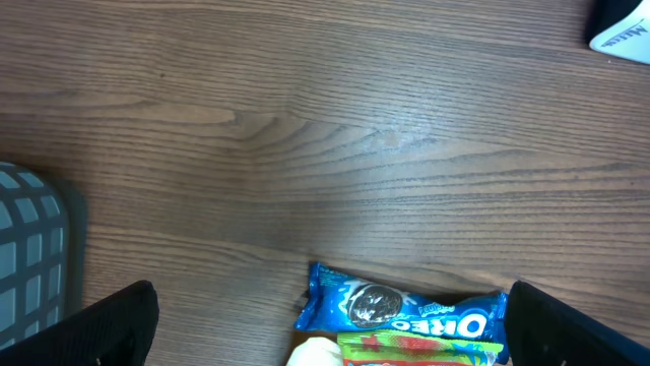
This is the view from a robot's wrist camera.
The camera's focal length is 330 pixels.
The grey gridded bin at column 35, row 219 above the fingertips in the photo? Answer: yes
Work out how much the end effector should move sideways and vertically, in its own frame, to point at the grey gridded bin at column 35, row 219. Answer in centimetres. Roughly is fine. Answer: left: 21 cm, down: 5 cm
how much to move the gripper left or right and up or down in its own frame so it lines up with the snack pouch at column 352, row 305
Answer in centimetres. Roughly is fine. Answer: right: 2 cm, down: 14 cm
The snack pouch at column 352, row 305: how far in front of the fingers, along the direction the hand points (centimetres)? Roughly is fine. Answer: ~14 cm
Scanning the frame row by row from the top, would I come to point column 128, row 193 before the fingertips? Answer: yes
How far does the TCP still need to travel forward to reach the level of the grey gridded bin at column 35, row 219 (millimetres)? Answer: ~129 mm
